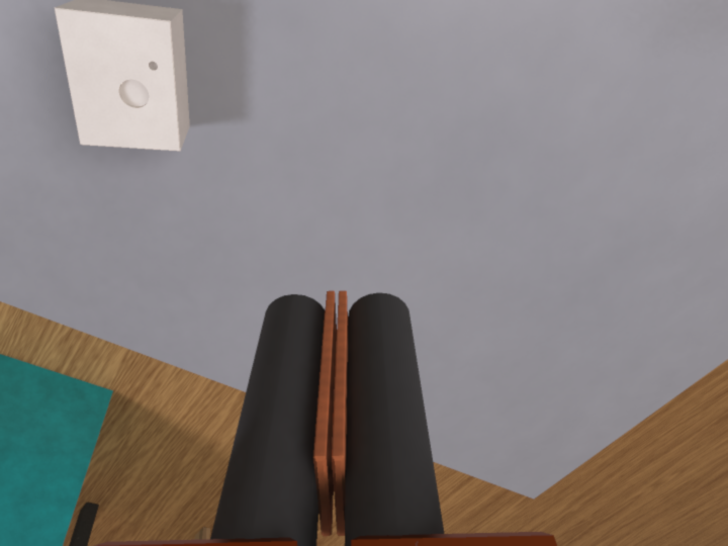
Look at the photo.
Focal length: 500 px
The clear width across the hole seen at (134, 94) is 15 millimeters.
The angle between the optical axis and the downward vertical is 36°.
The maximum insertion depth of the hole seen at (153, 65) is 3 millimeters.
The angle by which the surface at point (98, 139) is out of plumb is 90°.
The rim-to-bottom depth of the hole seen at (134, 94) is 3 millimeters.
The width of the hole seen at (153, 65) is 5 millimeters.
